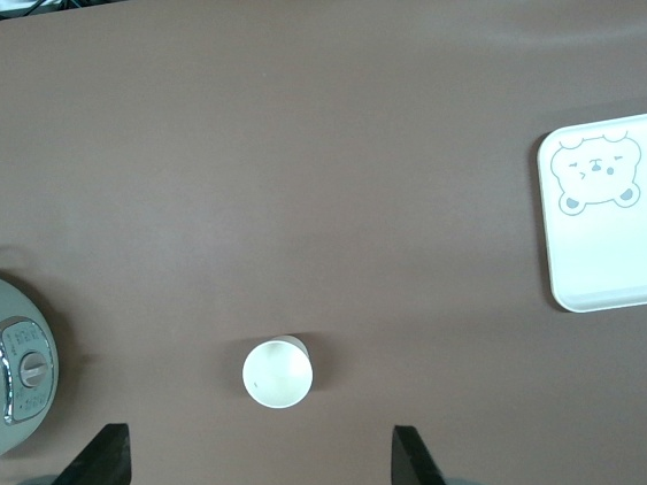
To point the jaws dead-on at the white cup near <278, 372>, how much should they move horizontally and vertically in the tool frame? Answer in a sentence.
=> In the gripper's frame, pointing the fingers straight at the white cup near <278, 372> calls for a shift of 0.2 cm left and 7.6 cm down.
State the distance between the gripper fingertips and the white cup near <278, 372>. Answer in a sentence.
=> The white cup near <278, 372> lies roughly 35.8 cm from the fingertips.
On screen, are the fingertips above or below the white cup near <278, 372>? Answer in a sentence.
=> In the shot, the fingertips are below the white cup near <278, 372>.
